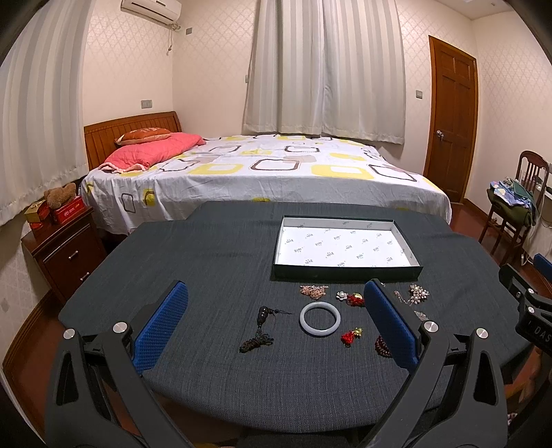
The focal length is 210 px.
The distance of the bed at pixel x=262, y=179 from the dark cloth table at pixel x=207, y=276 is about 49.0 centimeters.
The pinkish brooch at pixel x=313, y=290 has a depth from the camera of 38.4 centimeters.
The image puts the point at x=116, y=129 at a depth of 121.3 centimeters.
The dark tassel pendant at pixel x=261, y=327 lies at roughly 31.7 centimeters from the camera.
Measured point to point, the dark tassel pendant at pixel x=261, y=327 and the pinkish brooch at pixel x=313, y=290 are 12.3 centimeters apart.
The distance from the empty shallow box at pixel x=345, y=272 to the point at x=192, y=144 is 163.5 centimeters.
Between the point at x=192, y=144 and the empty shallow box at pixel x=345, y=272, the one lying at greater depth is the point at x=192, y=144.
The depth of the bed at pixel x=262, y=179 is 81.4 centimeters.
